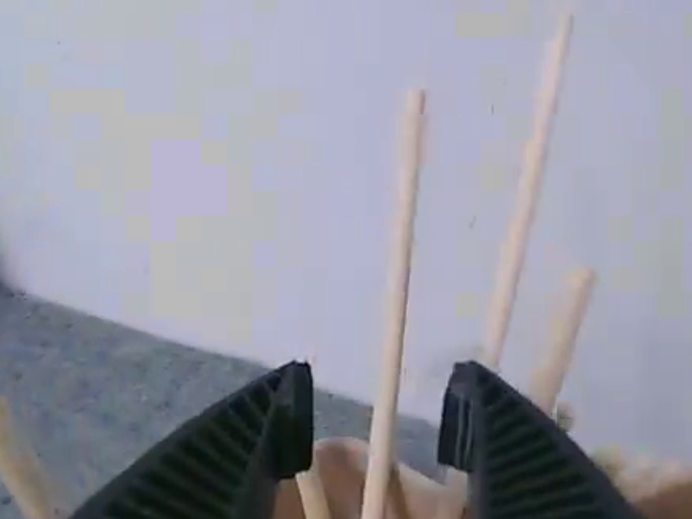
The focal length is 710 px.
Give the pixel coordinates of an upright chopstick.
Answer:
[397,273]

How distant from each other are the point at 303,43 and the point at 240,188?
9.0 centimetres

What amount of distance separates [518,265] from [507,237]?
1.5 cm

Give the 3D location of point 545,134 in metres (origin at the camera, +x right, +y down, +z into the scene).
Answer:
(0.078, -0.049, 0.277)

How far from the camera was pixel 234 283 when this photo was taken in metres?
0.406

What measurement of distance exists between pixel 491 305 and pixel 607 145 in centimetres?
9.7

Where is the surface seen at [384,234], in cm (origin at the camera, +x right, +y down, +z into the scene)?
(1.9, -1.2, 33.9)

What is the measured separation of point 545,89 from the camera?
0.877 feet

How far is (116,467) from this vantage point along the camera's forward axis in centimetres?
37.5

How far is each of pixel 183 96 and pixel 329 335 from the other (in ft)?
0.481

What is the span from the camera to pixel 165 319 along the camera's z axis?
17.77 inches

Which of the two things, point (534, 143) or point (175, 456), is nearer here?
point (175, 456)

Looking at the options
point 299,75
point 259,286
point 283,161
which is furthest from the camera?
point 259,286

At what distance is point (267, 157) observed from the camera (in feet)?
1.138

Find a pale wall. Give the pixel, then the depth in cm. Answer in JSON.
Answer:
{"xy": [245, 69], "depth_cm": 32.5}

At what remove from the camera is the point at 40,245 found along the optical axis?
471mm

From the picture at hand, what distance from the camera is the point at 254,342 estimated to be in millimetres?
425

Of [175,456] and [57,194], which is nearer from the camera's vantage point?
[175,456]

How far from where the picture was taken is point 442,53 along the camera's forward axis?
10.95 inches
